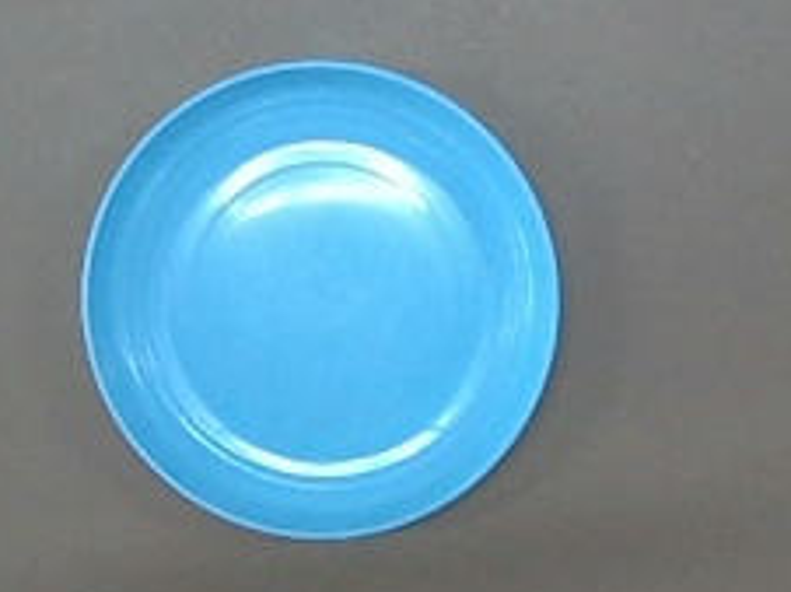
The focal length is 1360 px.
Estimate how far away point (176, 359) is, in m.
0.58
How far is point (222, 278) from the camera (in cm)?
58.1
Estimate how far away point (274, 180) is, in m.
0.58
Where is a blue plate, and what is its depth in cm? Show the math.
Position in the image: (320, 264)
Edges: (322, 61), (322, 537)
Apparent size = 537 - 61 = 476 px
Real size ≈ 19.8 cm
Distance from the camera = focal length · real size / apparent size = 1360 · 19.8 / 476 = 56.6 cm
